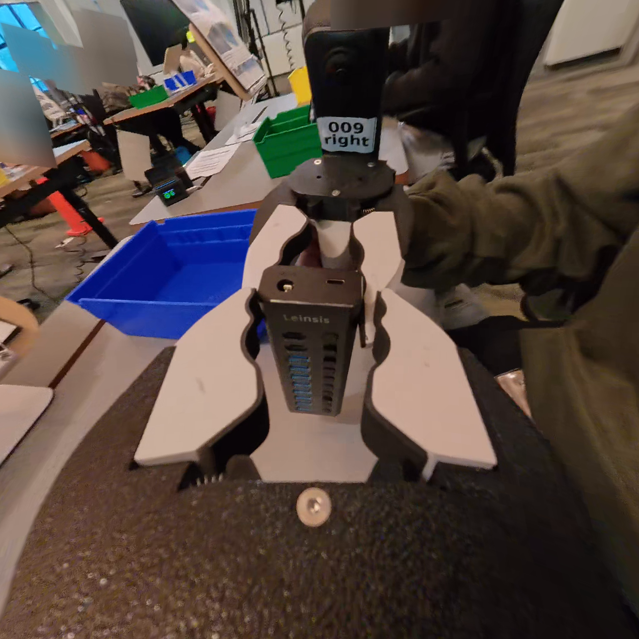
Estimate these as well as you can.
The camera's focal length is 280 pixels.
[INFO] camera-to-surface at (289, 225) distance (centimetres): 18.2
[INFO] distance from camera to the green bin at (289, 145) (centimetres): 68.7
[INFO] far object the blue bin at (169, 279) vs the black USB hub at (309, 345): blue bin
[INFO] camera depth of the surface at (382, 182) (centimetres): 19.2
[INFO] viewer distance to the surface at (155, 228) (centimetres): 53.6
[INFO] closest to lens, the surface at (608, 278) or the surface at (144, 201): surface at (608, 278)
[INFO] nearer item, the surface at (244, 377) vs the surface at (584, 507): surface at (244, 377)
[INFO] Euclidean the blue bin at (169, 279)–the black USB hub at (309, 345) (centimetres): 51.3
